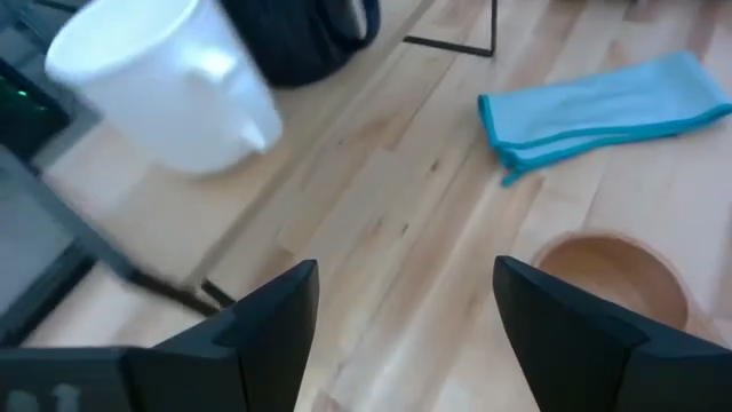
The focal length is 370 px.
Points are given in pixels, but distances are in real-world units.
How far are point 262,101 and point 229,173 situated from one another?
0.170 ft

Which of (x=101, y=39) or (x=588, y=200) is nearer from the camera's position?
(x=101, y=39)

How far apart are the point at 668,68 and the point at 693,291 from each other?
225mm

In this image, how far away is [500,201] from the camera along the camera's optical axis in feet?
1.146

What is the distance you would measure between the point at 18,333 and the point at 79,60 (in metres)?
0.379

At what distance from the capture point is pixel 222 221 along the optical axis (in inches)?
8.70

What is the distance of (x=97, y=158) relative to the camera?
0.933 feet

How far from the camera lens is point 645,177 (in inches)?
12.88

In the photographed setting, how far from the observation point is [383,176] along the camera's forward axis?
399 mm

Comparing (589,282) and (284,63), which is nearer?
(284,63)

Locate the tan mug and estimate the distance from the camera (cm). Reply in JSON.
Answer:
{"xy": [612, 275], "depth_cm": 26.1}

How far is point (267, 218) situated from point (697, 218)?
39.5cm

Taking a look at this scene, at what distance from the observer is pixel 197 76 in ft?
0.594

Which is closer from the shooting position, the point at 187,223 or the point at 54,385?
the point at 54,385

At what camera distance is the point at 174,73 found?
17.4 cm

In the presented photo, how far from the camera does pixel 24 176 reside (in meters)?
0.280

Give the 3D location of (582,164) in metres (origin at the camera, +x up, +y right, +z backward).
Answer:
(0.043, 0.202, -0.349)

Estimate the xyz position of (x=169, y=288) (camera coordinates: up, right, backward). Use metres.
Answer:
(-0.044, -0.112, -0.206)
